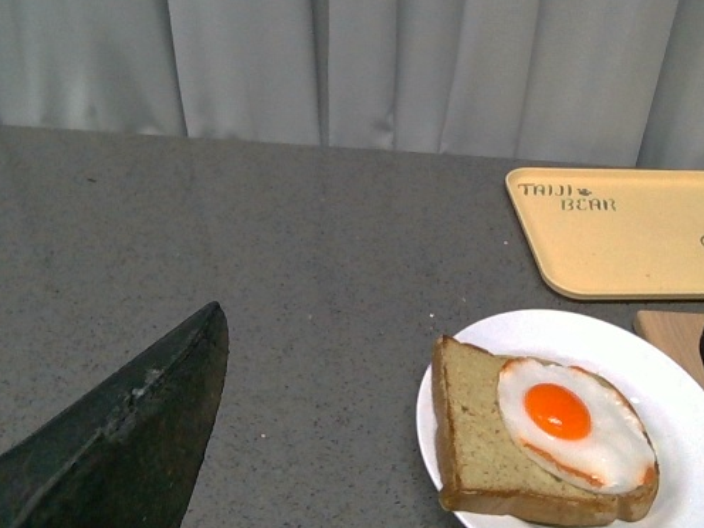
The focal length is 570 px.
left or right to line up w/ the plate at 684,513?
The answer is right.
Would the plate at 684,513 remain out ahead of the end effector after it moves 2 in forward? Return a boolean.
true
